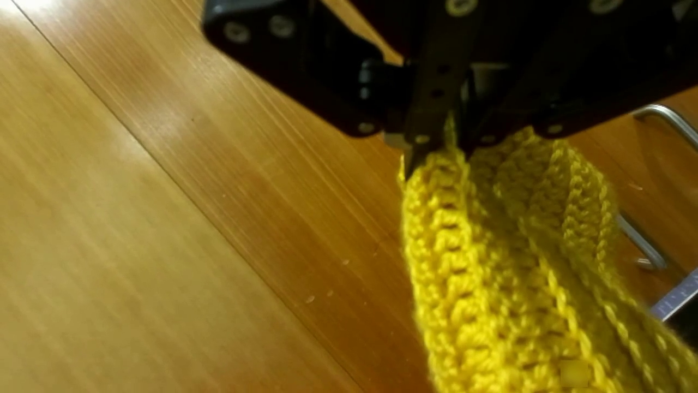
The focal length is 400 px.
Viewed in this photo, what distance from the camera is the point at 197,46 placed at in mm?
301

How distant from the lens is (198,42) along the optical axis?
0.300m

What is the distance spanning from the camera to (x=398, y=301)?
0.973 feet

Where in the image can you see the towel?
(479, 262)
